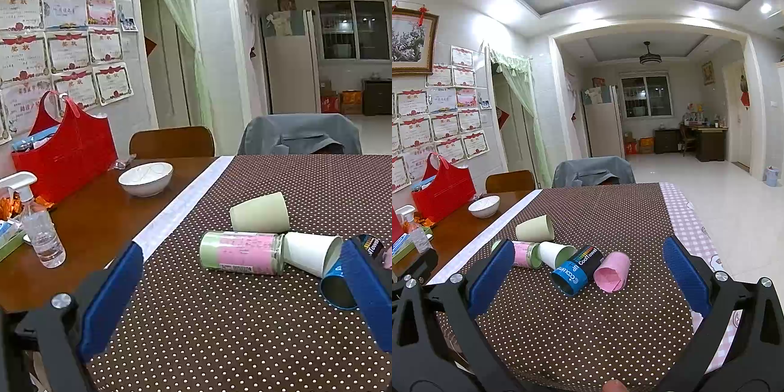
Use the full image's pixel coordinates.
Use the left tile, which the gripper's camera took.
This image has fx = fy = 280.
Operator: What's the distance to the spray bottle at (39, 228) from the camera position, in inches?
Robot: 20.9in
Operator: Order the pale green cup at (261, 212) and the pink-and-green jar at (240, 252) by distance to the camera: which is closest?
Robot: The pink-and-green jar
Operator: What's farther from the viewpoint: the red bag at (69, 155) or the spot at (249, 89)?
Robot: The spot at (249, 89)
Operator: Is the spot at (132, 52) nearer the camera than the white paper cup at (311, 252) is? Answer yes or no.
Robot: No
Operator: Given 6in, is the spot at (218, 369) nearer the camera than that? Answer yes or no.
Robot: No
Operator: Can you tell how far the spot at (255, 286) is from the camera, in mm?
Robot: 418mm
